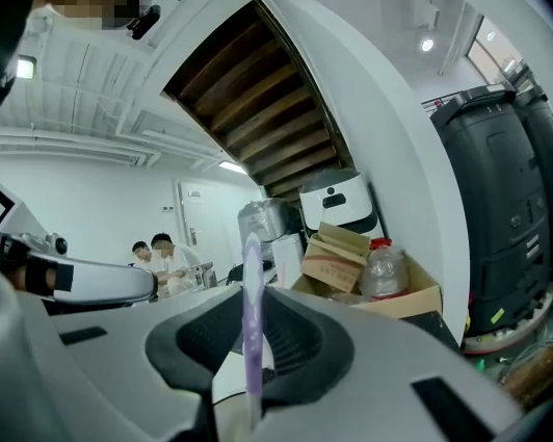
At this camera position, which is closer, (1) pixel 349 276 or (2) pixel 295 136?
(1) pixel 349 276

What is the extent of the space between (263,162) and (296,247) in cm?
152.8

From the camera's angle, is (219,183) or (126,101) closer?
(126,101)

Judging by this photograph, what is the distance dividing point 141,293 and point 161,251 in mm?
1738

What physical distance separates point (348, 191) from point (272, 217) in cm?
71.6

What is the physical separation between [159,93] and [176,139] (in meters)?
0.810

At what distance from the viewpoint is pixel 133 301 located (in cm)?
8.2

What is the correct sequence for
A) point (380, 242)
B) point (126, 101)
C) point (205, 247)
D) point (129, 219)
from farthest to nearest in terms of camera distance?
point (205, 247) → point (129, 219) → point (126, 101) → point (380, 242)

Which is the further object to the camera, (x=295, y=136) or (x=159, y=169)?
(x=159, y=169)

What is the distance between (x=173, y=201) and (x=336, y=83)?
2.782m

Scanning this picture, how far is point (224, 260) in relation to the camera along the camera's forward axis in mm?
3068

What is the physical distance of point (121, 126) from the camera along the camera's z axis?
1079 mm

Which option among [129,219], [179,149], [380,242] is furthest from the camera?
[179,149]

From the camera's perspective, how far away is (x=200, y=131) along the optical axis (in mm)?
1908

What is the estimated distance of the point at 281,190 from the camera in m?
2.520

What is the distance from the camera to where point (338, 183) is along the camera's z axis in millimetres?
1101

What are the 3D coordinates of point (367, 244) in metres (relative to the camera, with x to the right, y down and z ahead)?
(0.482, 0.129, 0.790)

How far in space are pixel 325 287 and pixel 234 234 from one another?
9.325 ft

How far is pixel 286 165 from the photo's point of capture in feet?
7.304

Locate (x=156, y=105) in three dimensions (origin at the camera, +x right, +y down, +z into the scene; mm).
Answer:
(-1284, -1270, 1155)

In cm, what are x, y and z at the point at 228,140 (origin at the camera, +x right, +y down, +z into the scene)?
(-60.6, -103.4, 180.6)

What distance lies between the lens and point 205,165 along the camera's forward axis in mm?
2900

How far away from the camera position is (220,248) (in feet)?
10.071
